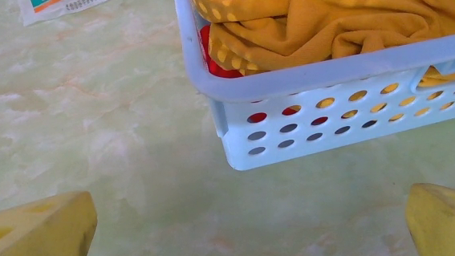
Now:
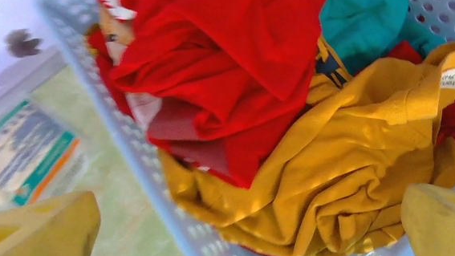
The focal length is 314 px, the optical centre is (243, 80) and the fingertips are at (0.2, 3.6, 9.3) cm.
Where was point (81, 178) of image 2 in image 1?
[98, 4]
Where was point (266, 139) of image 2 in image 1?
out of view
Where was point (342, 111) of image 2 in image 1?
out of view
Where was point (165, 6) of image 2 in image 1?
out of view
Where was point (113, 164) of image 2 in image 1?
[135, 5]
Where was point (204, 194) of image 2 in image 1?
out of view
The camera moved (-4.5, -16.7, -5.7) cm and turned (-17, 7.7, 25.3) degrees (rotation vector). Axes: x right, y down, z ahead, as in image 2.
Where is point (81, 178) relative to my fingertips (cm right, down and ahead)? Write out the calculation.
Same point in image 1: (98, 4)
Lens distortion: small
Without the rotation = (98, 4) rotated by (17, -7.7, -25.3) degrees = (-18, -16)
Shift in y = -16 − 178 = -194 px
Pixels from centre = -16 − 80 = -96 px
Depth = (focal length × move down − pixels from centre × move ahead) ÷ shift = (314 × (-16.7) − (-96) × (-5.7)) ÷ (-194) = (-5243.8 − 547.2) ÷ (-194) = -5791 ÷ (-194) = 29.9 cm
Right of the camera ≈ -15.7 cm
Down from the camera ≈ 9.4 cm
From the fingertips = (right, down, depth) − fingertips = (-15.7, 9.4, 29.9) − (0.2, 3.6, 9.3) = (-15.9, 5.8, 20.6) cm
Between the fingers? no
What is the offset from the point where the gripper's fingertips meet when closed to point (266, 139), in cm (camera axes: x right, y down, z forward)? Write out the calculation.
Same point in image 1: out of view, so can't triangulate
Estimated depth ≈ 20.6 cm
Right of the camera = (x − centre x) × depth ÷ focal length = (266 − 243) × 20.6 ÷ 314 = 1.5 cm
Down from the camera = (y − centre y) × depth ÷ focal length = (139 − 80) × 20.6 ÷ 314 = 3.9 cm
From the fingertips = (right, down, depth) − fingertips = (1.5, 3.9, 20.6) − (0.2, 3.6, 9.3) = (1.3, 0.3, 11.3) cm
Between the fingers? no
